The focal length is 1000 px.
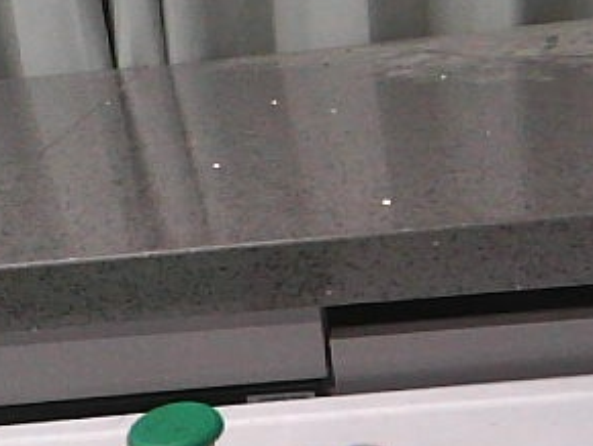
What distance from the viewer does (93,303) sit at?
1.783 ft

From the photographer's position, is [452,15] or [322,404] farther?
[452,15]

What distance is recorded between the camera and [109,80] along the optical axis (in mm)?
1073

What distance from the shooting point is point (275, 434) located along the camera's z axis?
20.90 inches

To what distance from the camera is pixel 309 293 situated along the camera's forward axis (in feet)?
1.757

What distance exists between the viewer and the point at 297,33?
1166 millimetres

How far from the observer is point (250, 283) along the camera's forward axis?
53.5cm

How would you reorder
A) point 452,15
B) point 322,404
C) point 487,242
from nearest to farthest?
point 487,242, point 322,404, point 452,15

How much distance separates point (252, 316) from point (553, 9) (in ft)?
2.308

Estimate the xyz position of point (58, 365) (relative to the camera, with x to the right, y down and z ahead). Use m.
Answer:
(-0.137, 0.082, 0.581)

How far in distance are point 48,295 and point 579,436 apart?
0.937 feet

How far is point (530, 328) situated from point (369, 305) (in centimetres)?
9.2

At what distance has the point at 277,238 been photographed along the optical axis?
21.03 inches

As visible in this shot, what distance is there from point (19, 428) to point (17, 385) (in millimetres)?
27

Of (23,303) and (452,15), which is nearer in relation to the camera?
(23,303)

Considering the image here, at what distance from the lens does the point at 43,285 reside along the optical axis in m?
0.541

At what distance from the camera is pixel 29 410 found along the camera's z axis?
1.944ft

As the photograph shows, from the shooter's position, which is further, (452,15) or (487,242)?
(452,15)

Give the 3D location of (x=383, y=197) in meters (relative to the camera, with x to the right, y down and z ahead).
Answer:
(0.050, -0.015, 0.583)

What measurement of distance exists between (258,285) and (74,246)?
10.7cm

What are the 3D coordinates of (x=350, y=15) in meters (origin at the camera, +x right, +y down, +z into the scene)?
(0.061, -0.231, 1.130)

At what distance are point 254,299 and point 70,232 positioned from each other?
0.402 ft

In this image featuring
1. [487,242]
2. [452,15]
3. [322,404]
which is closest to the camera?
[487,242]
